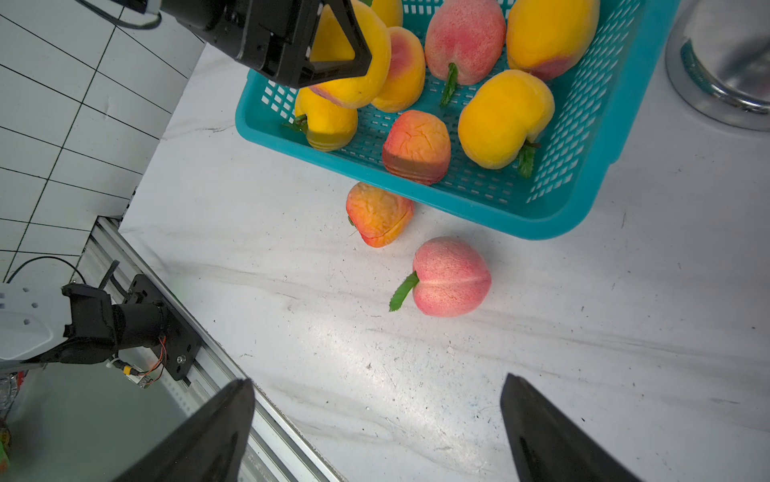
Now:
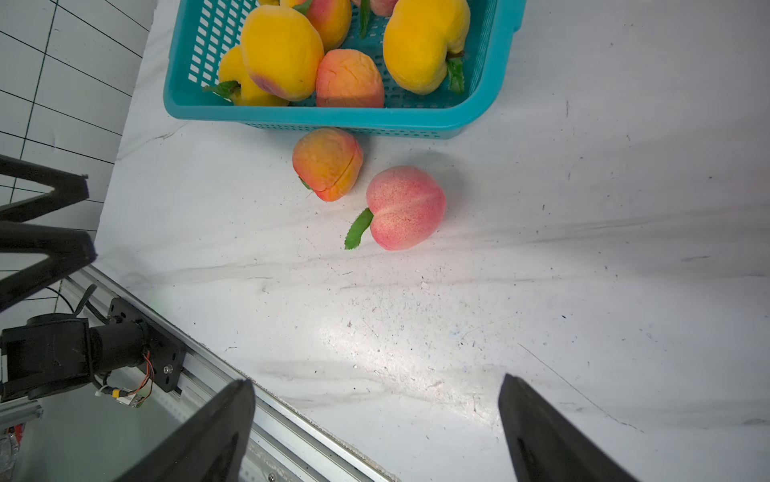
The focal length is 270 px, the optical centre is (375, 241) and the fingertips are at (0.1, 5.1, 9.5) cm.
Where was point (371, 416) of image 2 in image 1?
[375, 460]
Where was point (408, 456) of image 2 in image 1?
out of view
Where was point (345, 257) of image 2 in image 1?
[376, 300]
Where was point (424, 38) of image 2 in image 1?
[508, 128]
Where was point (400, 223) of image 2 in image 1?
[446, 299]
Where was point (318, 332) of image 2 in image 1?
[336, 365]
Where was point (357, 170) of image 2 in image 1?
[406, 223]
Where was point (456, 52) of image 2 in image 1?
[532, 142]
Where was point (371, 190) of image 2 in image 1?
[423, 259]
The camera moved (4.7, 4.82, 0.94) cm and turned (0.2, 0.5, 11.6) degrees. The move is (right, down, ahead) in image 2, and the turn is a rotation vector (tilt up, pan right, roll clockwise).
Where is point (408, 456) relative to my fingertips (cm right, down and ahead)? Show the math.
Match in image 1: out of view, so can't triangulate
Depth: about 26.7 cm
Right of the camera: about 3.3 cm
Down from the camera: about 19.9 cm
From the fingertips = (right, down, depth) - fingertips = (3.3, 19.9, 26.7) - (0.1, 5.1, 9.5) = (3.2, 14.8, 17.2) cm
Would closing now pinch that exact spot? no
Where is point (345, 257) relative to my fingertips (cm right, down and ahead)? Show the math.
Match in image 1: (376, 300)
Lens distortion: small, but non-square pixels can throw off triangulation
Depth: about 31.6 cm
Right of the camera = (x - centre x) * depth / focal length = (345 - 375) * 31.6 / 270 = -3.5 cm
Down from the camera = (y - centre y) * depth / focal length = (257 - 241) * 31.6 / 270 = 1.9 cm
From the fingertips = (right, down, depth) - fingertips = (-3.5, 1.9, 31.6) - (0.1, 5.1, 9.5) = (-3.6, -3.2, 22.1) cm
Would closing now pinch that exact spot? no
